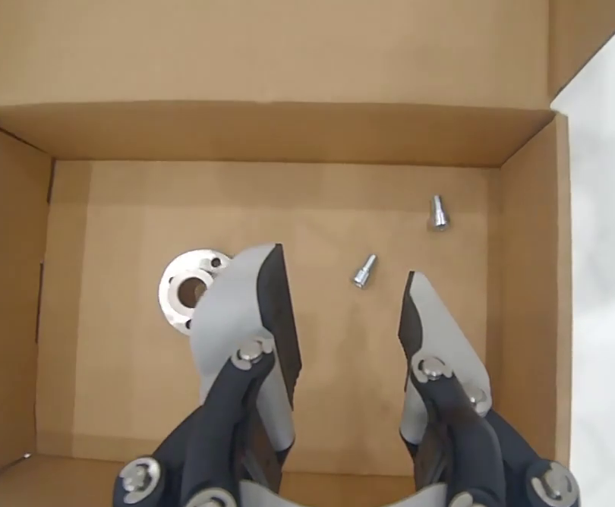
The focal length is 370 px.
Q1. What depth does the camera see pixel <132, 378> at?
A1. 9 in

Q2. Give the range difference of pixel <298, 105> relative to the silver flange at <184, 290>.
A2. -2 in

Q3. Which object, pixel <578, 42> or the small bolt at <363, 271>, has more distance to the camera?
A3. The small bolt at <363, 271>

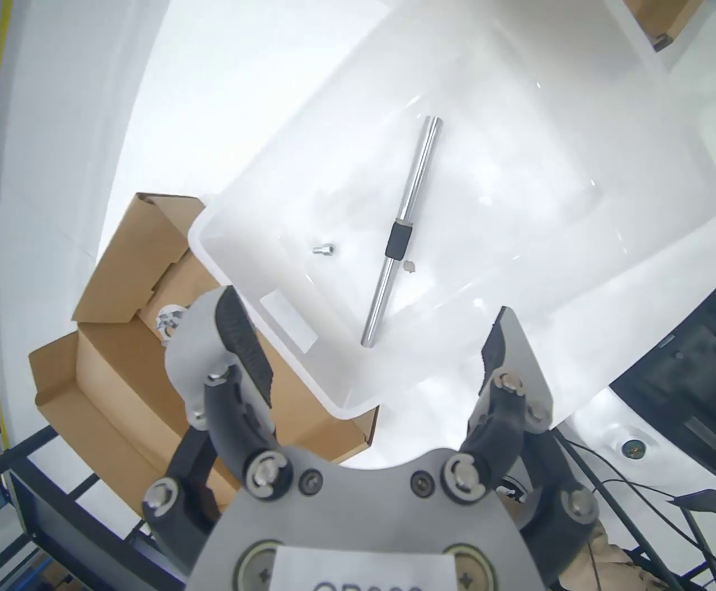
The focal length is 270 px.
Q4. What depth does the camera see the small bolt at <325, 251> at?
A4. 11 in

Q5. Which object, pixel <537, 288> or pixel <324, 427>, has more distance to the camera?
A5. Pixel <324, 427>

